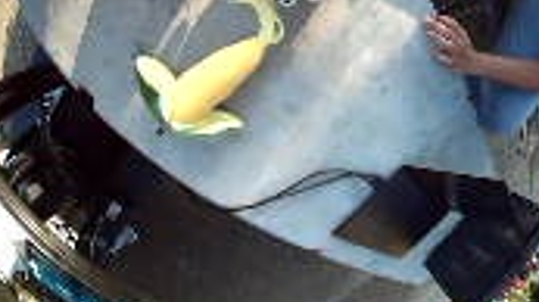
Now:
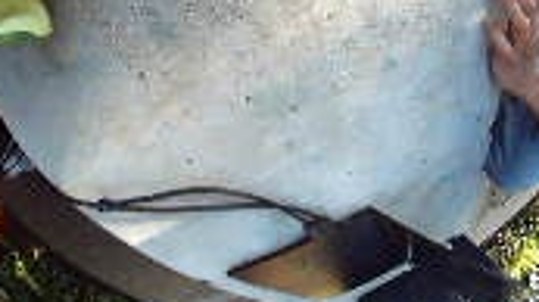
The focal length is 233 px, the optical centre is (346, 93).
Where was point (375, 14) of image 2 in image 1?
[371, 72]
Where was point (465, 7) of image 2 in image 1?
[417, 48]
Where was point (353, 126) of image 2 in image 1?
[378, 122]
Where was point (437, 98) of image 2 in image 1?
[419, 96]
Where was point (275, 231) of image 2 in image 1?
[356, 194]
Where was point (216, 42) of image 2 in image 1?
[314, 106]
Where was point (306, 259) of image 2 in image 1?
[378, 213]
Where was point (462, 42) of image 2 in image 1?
[422, 65]
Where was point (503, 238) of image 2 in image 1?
out of view
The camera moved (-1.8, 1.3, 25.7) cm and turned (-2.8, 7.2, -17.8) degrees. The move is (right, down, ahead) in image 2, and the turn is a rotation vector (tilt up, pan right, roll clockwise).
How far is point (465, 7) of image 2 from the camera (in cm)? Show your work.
In image 1: (417, 48)
Lens distortion: too large to triangulate
Depth by eye ~ 23.1 cm
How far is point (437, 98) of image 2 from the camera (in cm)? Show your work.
In image 1: (419, 96)
Lens distortion: small
Without the rotation = (419, 96) rotated by (2.8, -7.2, 17.8) degrees = (386, 102)
Disparity in x = 386 - 437 = -51 px
Pixels from centre = 386 - 346 = 40 px
Depth = (focal length * move right - pixels from centre * move ahead) / disparity = (233 * (-1.8) - 40 * 25.7) / (-51) = (-419.4 - 1028) / (-51) = -1447.4 / (-51) = 28.4 cm
